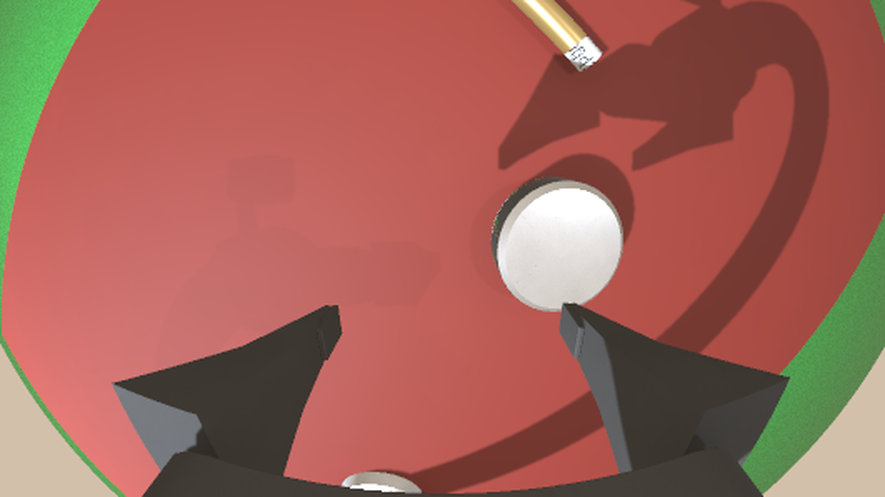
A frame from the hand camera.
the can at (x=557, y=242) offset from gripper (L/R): right: 0.064 m
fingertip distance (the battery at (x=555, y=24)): 0.185 m
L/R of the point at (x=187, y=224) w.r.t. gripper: left
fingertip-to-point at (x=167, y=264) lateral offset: left: 0.246 m
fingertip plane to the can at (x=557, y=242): 0.076 m
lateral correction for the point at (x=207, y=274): left
